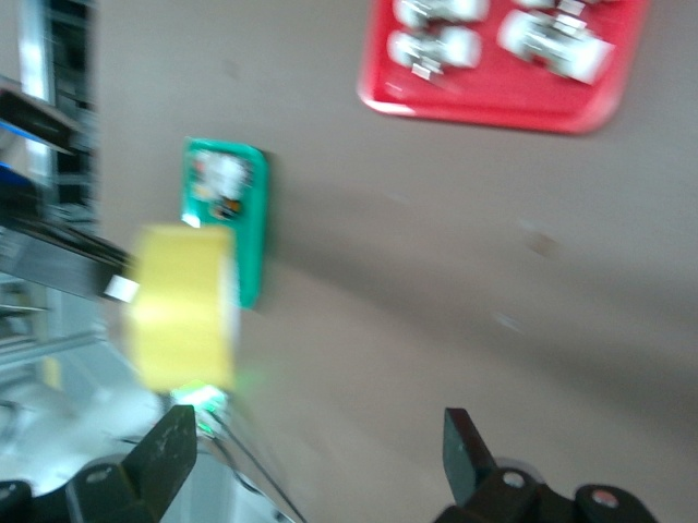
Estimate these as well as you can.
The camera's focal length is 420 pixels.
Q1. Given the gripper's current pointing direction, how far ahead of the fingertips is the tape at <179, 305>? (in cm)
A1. Roughly 12.3 centimeters ahead of the tips.

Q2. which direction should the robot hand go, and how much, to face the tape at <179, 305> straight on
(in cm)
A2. It needs 10.4 centimeters left and 1.7 centimeters up.

